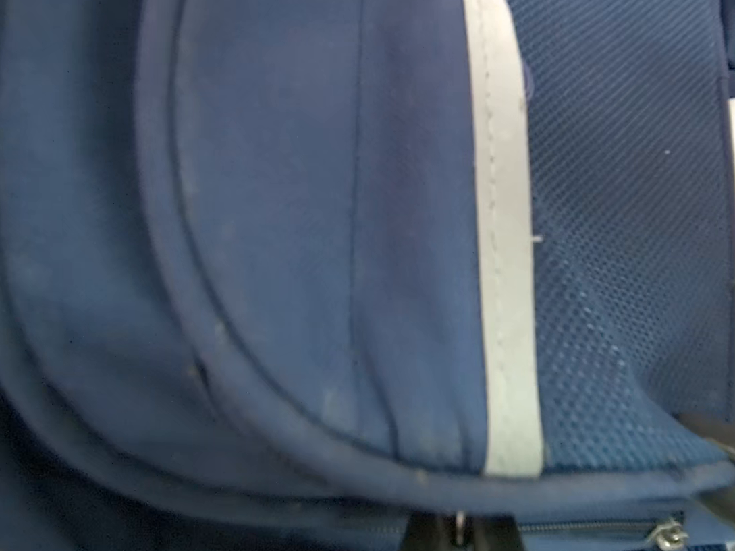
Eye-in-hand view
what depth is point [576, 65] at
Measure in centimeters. 10.8
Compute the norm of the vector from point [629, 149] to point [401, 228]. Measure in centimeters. 8.0
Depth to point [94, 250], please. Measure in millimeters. 74
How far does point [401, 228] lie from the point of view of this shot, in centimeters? 7.0
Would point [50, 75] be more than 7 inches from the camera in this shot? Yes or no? no
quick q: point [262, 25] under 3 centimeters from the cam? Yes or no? no
